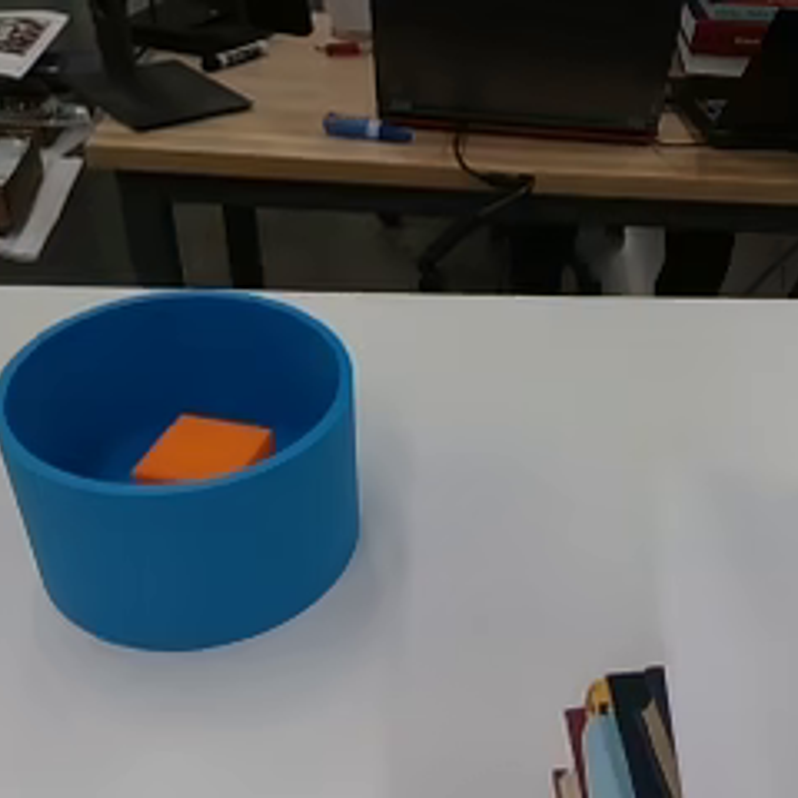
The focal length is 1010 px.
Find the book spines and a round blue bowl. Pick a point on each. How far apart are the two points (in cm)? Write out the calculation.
Book spines: at (620, 749), depth ≈ 37.1 cm
Round blue bowl: at (191, 566), depth ≈ 45.7 cm
Gap in the image plane ≈ 19.2 cm
Depth gap = 45.7 - 37.1 = 8.6 cm
Distance = sqrt(gap in the image plane^2 + depth gap^2) = sqrt(19.2^2 + 8.6^2) = 21.0 cm
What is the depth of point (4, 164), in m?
1.457
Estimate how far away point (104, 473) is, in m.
0.569
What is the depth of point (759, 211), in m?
1.289
